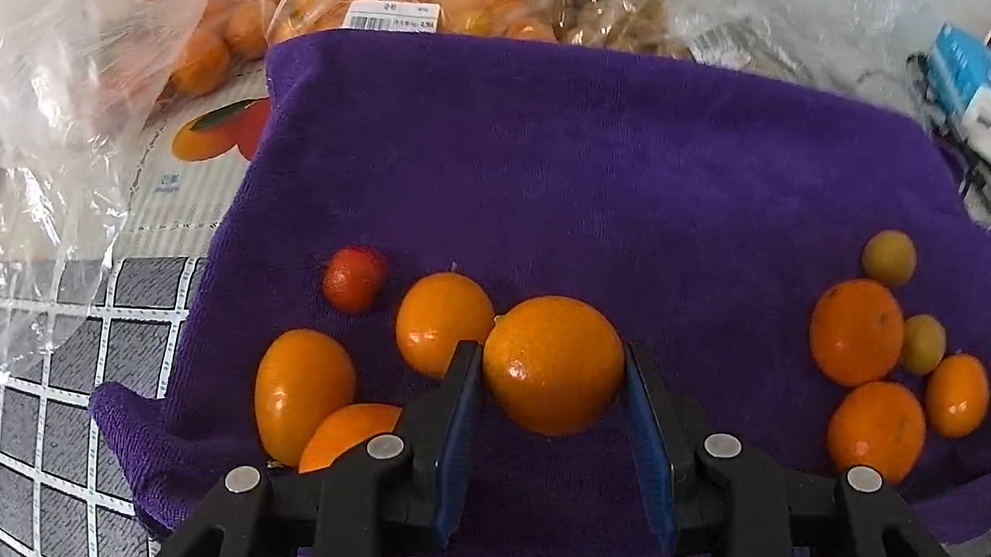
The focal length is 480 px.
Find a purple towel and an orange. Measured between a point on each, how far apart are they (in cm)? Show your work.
Purple towel: pixel (697, 202), depth ≈ 20.5 cm
Orange: pixel (552, 361), depth ≈ 10.2 cm
Difference across the image ≈ 7.6 cm
Depth difference = 20.5 - 10.2 = 10.3 cm
Distance = √(difference across the image² + depth difference²) = √(7.6² + 10.3²) = 12.8 cm
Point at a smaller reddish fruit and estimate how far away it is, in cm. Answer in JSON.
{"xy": [356, 273], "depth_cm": 14.8}
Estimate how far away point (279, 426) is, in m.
0.111
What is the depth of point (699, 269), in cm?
18.5
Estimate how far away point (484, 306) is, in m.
0.143
